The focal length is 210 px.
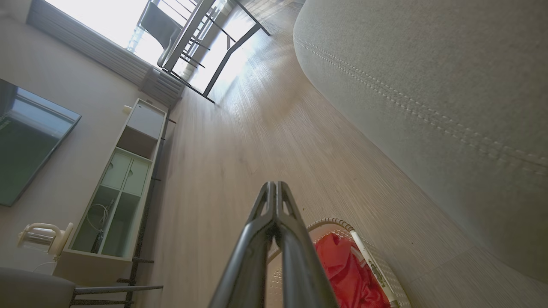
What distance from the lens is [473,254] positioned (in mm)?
336

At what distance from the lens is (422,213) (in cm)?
42.0
